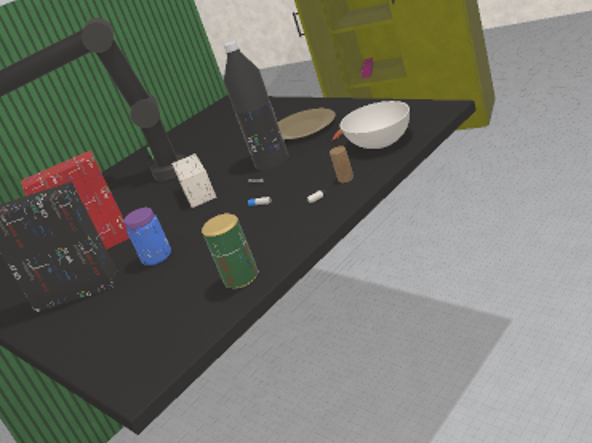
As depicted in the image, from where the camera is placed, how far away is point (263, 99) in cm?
150.8

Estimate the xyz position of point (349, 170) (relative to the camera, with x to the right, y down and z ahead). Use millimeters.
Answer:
(115, -110, 1396)

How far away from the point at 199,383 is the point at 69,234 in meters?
1.052

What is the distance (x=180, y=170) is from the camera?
1542 mm

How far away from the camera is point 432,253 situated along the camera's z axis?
237.8 centimetres

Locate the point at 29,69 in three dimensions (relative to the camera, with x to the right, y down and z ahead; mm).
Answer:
(-621, -355, 1516)

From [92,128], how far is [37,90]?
189 mm

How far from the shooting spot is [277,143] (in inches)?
61.49

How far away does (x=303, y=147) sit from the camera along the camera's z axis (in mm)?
1631

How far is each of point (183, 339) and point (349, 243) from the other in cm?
154.4

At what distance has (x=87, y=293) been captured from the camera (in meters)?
1.324

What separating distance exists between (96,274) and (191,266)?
0.185m

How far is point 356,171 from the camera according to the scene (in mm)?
1433

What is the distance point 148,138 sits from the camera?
1670 mm

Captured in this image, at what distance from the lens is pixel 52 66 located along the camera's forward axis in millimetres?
1530

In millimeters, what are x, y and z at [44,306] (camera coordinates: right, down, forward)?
(-498, 166, 1328)
